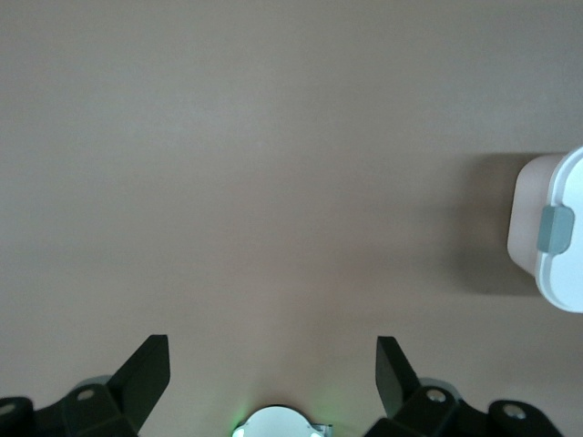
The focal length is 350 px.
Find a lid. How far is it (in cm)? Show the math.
Pixel: (559, 263)
Edges: (559, 163), (559, 308)
Apparent size = 308 − 163 = 145 px
Physical size ≈ 20.4 cm
Depth = focal length × physical size / apparent size = 350 × 20.4 / 145 = 49.2 cm
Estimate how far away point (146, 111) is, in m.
0.618
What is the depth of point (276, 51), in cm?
58.8
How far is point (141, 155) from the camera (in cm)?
63.4
